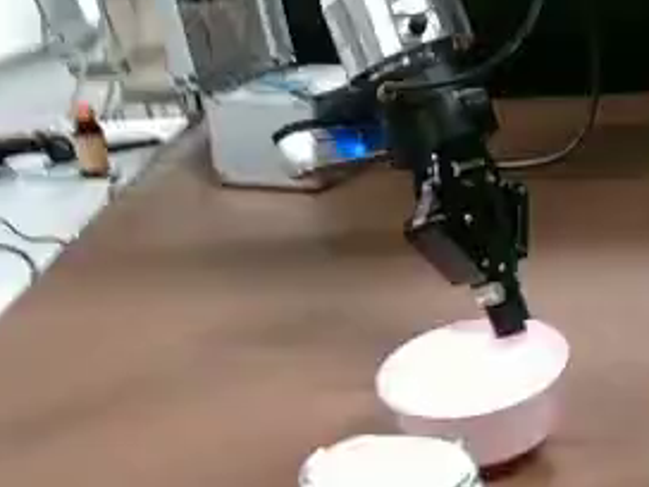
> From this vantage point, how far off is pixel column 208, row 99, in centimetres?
124.3
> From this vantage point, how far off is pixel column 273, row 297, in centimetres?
87.2
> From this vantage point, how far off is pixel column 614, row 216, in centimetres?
100.5
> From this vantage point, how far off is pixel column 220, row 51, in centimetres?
131.1
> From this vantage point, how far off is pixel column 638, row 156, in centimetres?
124.5
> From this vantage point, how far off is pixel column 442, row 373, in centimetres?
59.2
